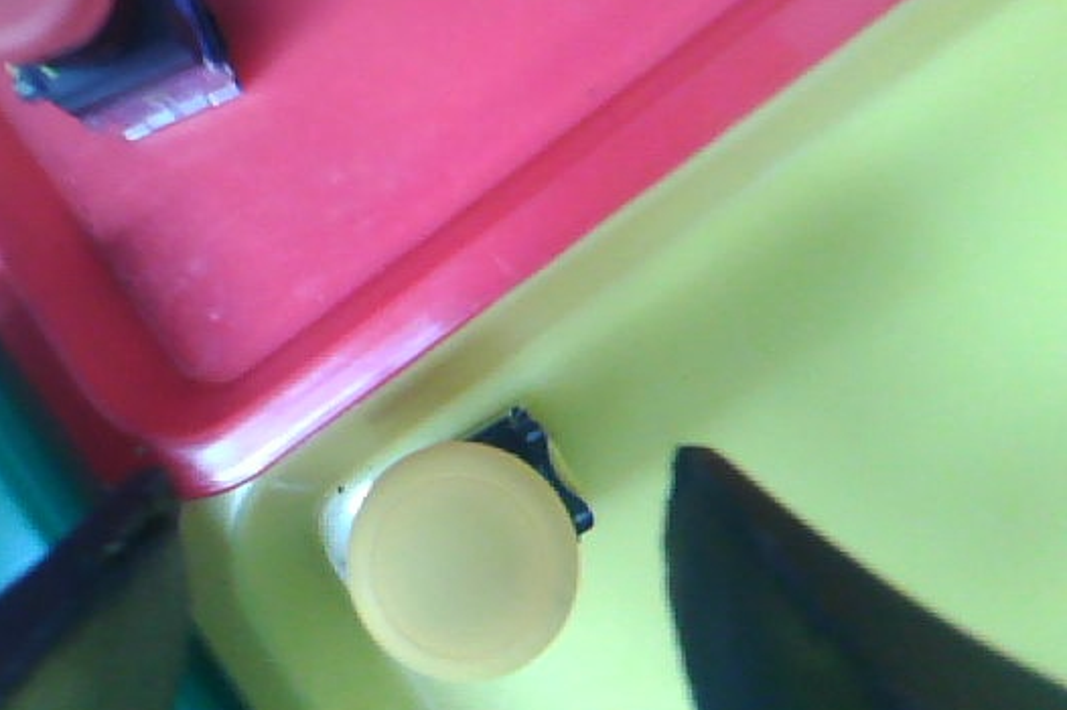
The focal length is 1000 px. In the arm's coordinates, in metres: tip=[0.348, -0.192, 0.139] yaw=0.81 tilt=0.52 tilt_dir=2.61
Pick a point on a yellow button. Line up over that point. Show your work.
Yellow button: pixel (465, 550)
Spot straight below the gripper: (473, 499)
Gap right in the image ≈ -0.002 m
Gap up in the image ≈ -0.008 m
Image right, in the arm's axes = (cos(yaw), sin(yaw)) = (cos(0.81), sin(0.81)) = (0.689, 0.724)
Image up, in the arm's axes = (-sin(yaw), cos(yaw)) = (-0.724, 0.689)
Move = gap right × image right + gap up × image up = -0.002 × (0.689, 0.724) + (-0.008) × (-0.724, 0.689) = (0.004, -0.007) m
Goal = tip + move = (0.348, -0.192) + (0.004, -0.007) = (0.352, -0.199) m
Distance to move = √(0.004² + (-0.007)²) = 0.008 m
Lined up before the move (within 0.02 m)? 0.008 < 0.02, so yes
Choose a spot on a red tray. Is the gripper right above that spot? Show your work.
Red tray: pixel (495, 11)
Spot straight below the gripper: (473, 499)
Gap right in the image ≈ 0.003 m
Gap up in the image ≈ 0.110 m
Image right, in the arm's axes = (cos(yaw), sin(yaw)) = (cos(0.81), sin(0.81)) = (0.689, 0.724)
Image up, in the arm's axes = (-sin(yaw), cos(yaw)) = (-0.724, 0.689)
Move = gap right × image right + gap up × image up = 0.003 × (0.689, 0.724) + 0.110 × (-0.724, 0.689) = (-0.078, 0.078) m
Goal = tip + move = (0.348, -0.192) + (-0.078, 0.078) = (0.270, -0.114) m
Distance to move = √((-0.078)² + 0.078²) = 0.110 m
Lined up (within 0.02 m)? 0.110 ≥ 0.02, so no
